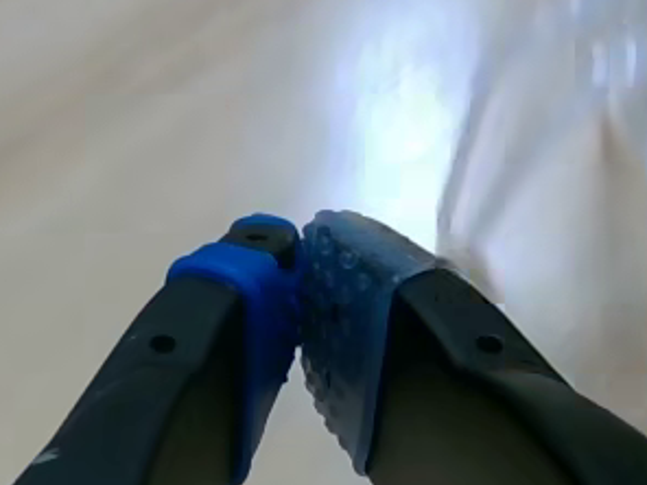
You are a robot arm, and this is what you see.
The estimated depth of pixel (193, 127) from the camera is 11.2 inches.
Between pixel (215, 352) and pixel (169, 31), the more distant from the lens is pixel (169, 31).
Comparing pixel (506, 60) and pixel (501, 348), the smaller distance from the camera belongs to pixel (501, 348).
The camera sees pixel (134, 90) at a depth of 11.5 inches.
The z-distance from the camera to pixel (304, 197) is 10.6 inches.
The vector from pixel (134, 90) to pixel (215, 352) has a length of 8.7 inches.
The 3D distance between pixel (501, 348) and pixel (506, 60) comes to 8.6 inches.
